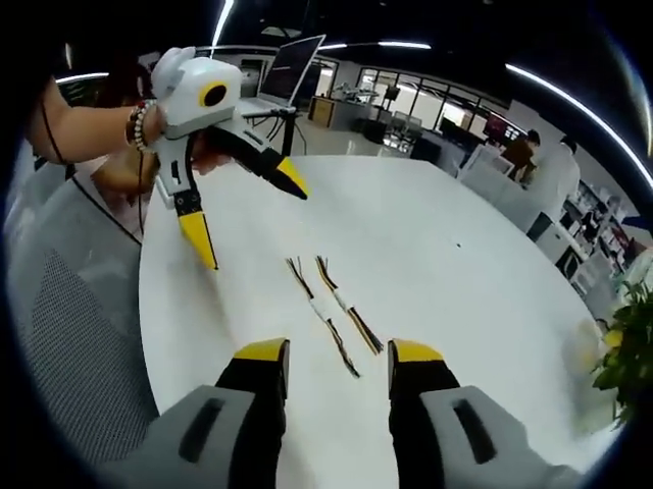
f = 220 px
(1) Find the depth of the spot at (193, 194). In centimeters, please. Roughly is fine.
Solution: 15 centimeters
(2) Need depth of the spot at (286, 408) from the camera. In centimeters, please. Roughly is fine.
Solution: 16 centimeters
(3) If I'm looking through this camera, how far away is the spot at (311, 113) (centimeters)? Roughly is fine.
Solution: 449 centimeters
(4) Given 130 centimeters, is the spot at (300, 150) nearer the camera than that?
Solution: no
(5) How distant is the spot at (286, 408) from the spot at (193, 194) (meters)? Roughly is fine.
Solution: 0.21 meters
